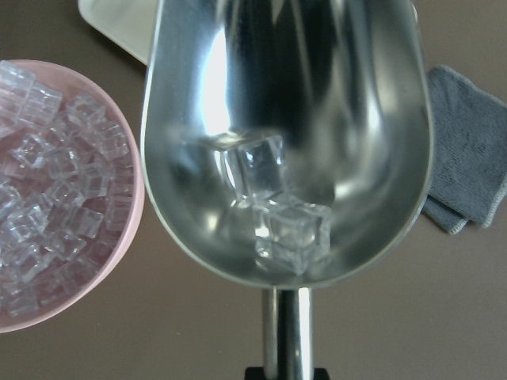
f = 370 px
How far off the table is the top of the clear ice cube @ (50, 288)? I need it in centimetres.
Its top is 6.8 cm up.
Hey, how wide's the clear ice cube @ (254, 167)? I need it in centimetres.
Just about 2.9 cm.
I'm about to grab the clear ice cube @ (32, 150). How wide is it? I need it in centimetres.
Best guess: 2.4 cm.
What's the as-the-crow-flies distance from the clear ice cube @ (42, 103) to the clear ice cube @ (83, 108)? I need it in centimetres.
Around 3.6 cm.
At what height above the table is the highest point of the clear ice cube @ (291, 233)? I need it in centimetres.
Its top is 21.1 cm up.
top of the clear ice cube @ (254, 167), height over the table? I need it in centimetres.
It reaches 20.5 cm.
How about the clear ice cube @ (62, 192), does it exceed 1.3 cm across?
yes
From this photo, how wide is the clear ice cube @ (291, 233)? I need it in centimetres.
3.1 cm, roughly.
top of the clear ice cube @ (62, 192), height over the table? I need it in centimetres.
It reaches 4.8 cm.
